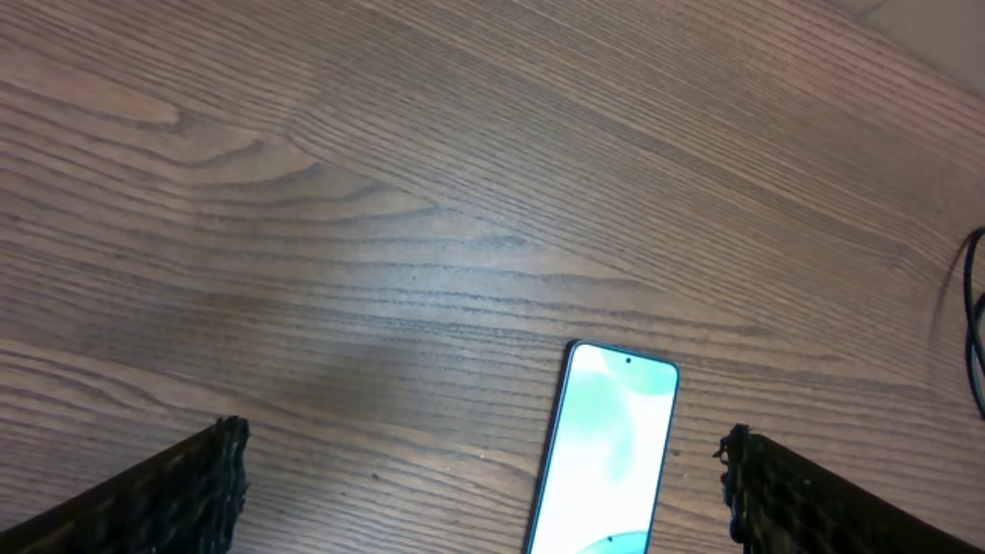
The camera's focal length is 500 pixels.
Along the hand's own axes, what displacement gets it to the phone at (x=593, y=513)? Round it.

It's 6 cm right, 18 cm down and 13 cm forward.

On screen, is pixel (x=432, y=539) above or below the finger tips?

Pixel (x=432, y=539) appears below the finger tips in the image.

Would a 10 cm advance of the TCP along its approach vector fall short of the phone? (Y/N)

Y.

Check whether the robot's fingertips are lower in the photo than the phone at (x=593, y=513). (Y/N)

N.

